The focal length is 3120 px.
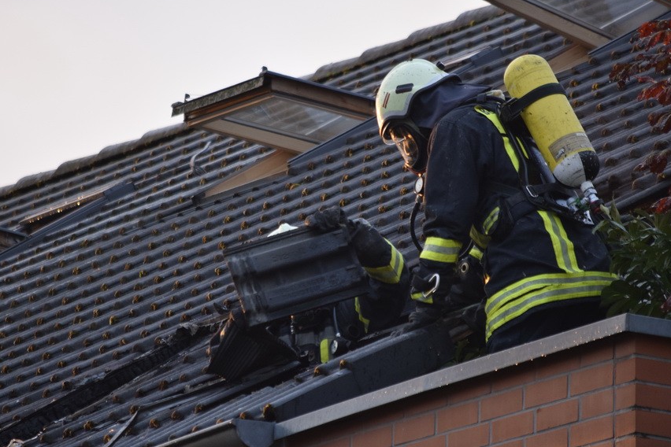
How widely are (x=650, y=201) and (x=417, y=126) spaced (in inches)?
43.5

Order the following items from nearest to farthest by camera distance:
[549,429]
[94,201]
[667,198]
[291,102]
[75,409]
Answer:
[549,429], [667,198], [75,409], [291,102], [94,201]

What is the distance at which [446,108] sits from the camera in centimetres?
1371

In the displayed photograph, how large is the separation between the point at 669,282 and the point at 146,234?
418 inches

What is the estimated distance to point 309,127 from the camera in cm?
2171

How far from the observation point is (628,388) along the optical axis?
33.9 feet

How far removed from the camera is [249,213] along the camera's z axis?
20673 mm

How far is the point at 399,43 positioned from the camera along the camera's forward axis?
25.0 m

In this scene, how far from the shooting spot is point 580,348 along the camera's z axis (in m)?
10.7

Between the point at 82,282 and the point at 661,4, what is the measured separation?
5.14m

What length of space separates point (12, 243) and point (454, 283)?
12.9m

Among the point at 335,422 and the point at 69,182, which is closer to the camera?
the point at 335,422

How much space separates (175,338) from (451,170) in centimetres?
478

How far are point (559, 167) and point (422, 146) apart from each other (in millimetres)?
1163

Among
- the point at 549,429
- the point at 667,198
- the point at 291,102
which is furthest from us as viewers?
the point at 291,102

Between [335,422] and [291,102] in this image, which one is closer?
[335,422]

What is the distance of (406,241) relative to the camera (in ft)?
53.0

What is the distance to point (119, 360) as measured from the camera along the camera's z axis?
17998mm

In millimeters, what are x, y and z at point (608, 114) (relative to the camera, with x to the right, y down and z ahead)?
(1478, -591, 16907)

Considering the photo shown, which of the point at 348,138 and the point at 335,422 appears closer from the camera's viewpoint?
the point at 335,422

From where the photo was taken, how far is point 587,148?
13.0 m

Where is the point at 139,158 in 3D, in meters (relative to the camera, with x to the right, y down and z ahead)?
(-1.78, -0.59, 28.30)

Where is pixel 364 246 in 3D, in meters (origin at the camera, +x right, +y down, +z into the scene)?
(0.13, 0.10, 14.01)
